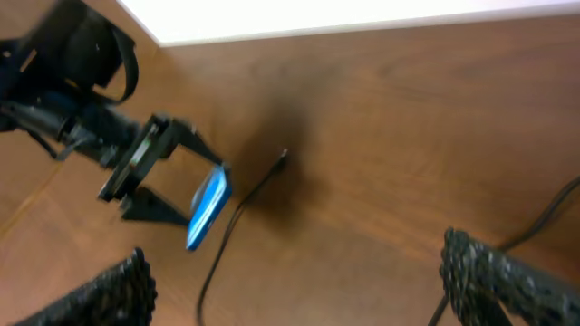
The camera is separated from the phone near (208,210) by 29.6 centimeters.
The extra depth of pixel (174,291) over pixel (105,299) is 32.9 centimeters.
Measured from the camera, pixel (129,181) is 29.3 centimeters away.
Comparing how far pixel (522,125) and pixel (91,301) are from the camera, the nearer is pixel (91,301).
